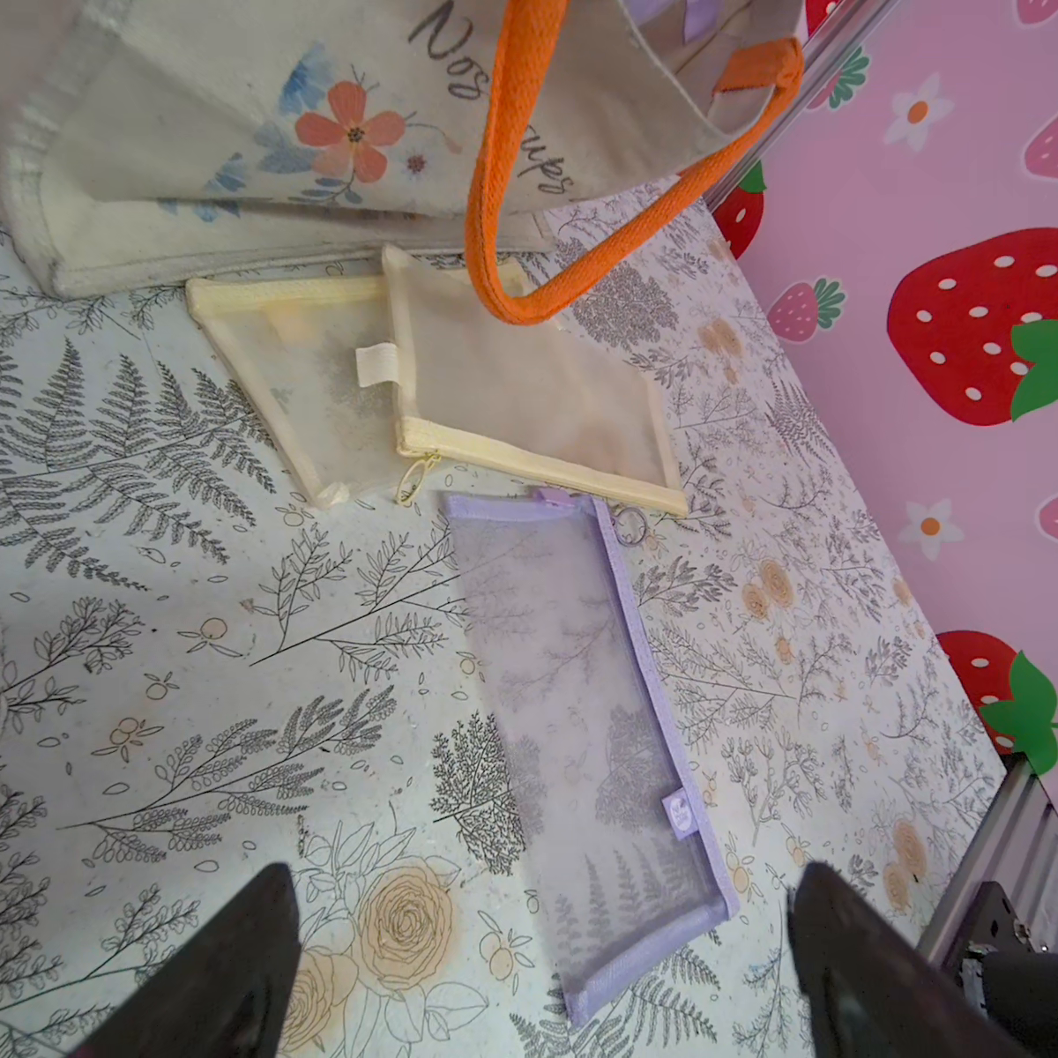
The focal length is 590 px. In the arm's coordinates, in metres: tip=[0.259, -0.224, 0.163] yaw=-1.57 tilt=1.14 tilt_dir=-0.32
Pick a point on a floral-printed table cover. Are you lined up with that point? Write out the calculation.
Floral-printed table cover: at (95, 681)
Where the gripper would land if lowered straight down: (306, 924)
Offset right in the picture ≈ -0.084 m
Offset up in the picture ≈ 0.065 m
Picture right, in the arm's axes = (cos(yaw), sin(yaw)) = (cos(-1.57), sin(-1.57)) = (0.001, -1.000)
Picture up, in the arm's axes = (-sin(yaw), cos(yaw)) = (1.000, 0.001)
Move = offset right × picture right + offset up × picture up = -0.084 × (0.001, -1.000) + 0.065 × (1.000, 0.001) = (0.065, 0.084) m
Goal = tip + move = (0.259, -0.224) + (0.065, 0.084) = (0.324, -0.140) m
Length of the move = √(0.065² + 0.084²) = 0.106 m
Lined up (within 0.02 m)? 0.106 ≥ 0.02, so no
